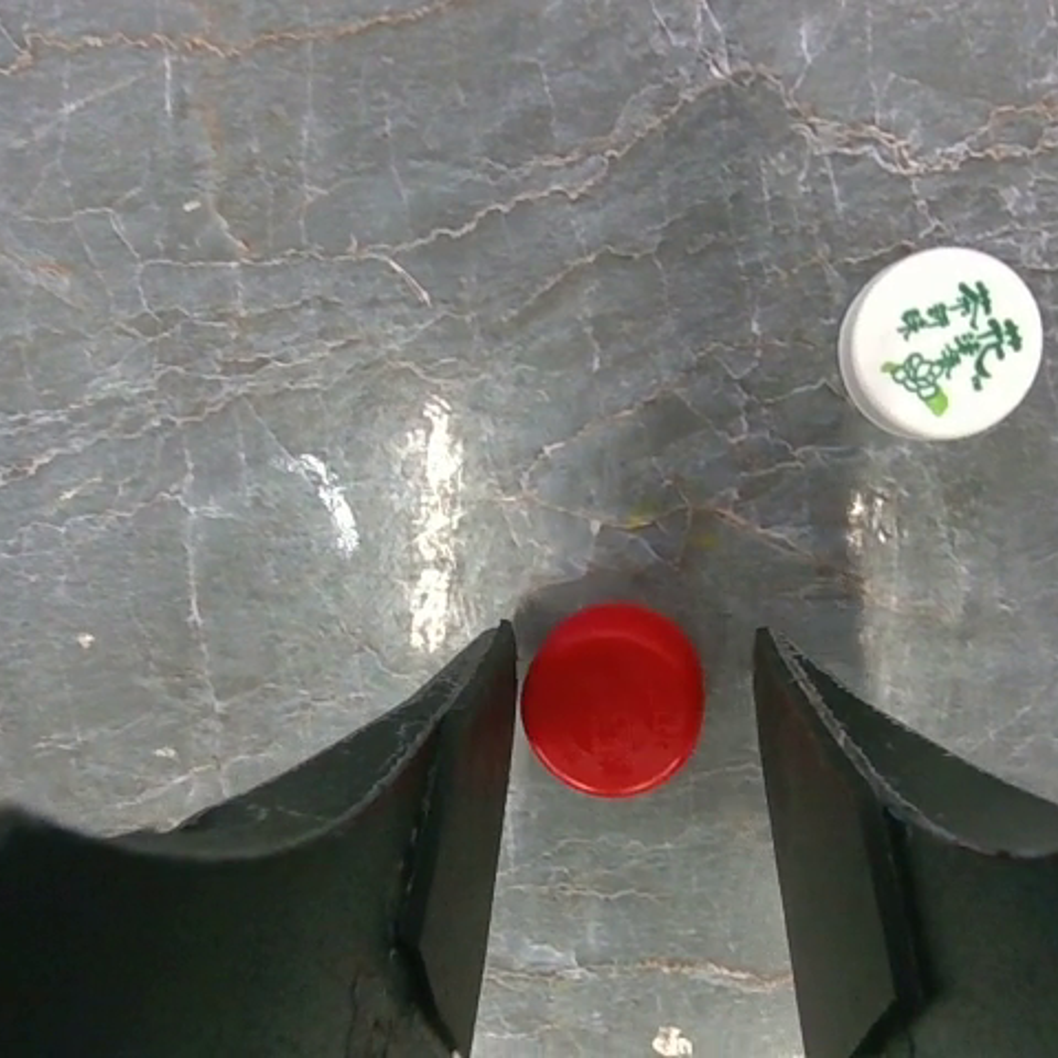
The span of the red cap @ (611,699) from edge to edge is 3.0 cm.
The white cap @ (944,329) is approximately 3.0 cm in width.
The estimated distance from the red cap @ (611,699) to the white cap @ (944,329) is 7.9 cm.
